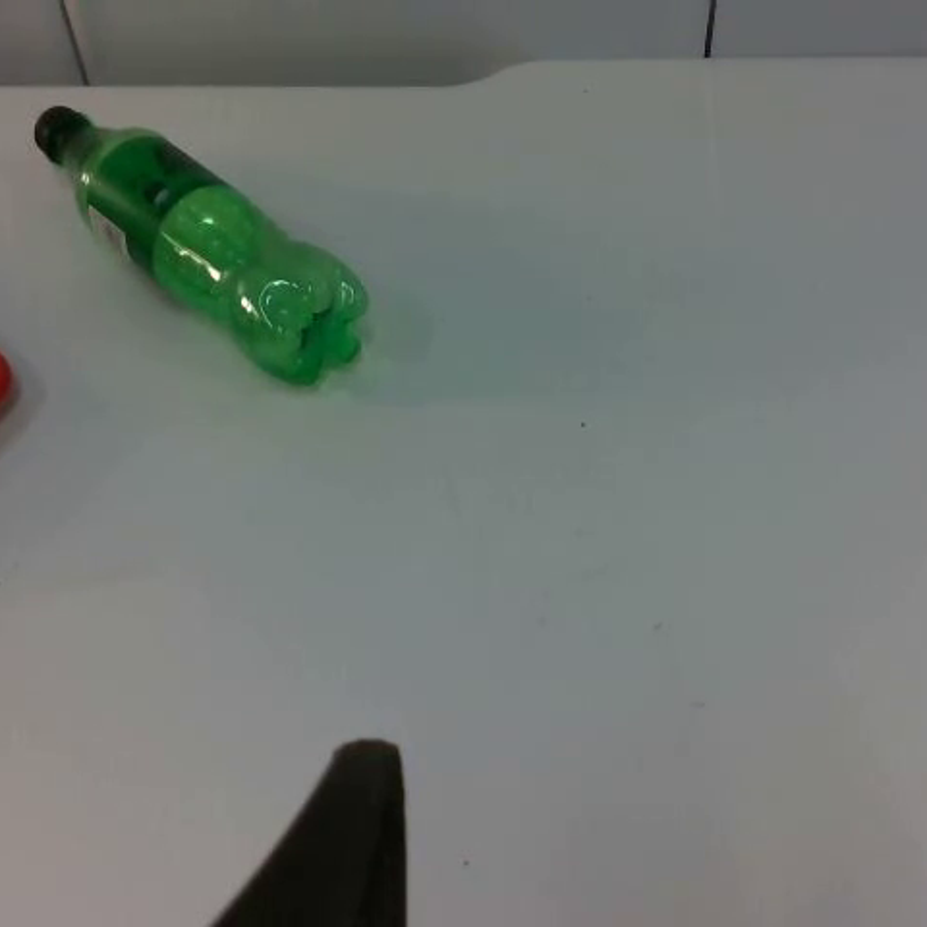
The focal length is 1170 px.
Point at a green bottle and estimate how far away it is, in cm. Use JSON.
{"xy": [288, 300], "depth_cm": 52.3}
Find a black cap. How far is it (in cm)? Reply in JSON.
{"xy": [56, 126], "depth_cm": 63.6}
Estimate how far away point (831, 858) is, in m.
0.40
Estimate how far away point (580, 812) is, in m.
0.41
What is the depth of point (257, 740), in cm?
43.7
